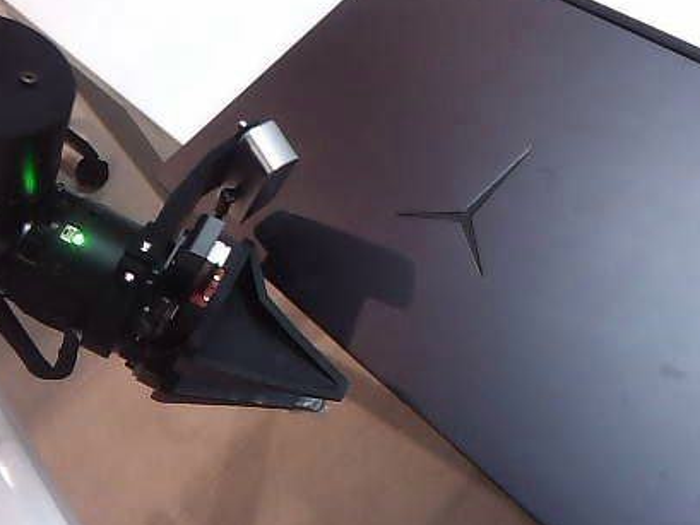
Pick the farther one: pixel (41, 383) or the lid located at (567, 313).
Pixel (41, 383)

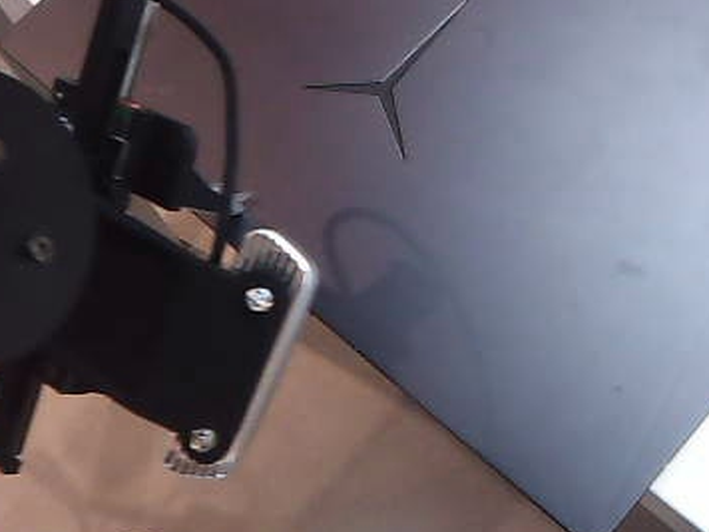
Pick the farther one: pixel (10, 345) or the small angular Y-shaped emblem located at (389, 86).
The small angular Y-shaped emblem located at (389, 86)

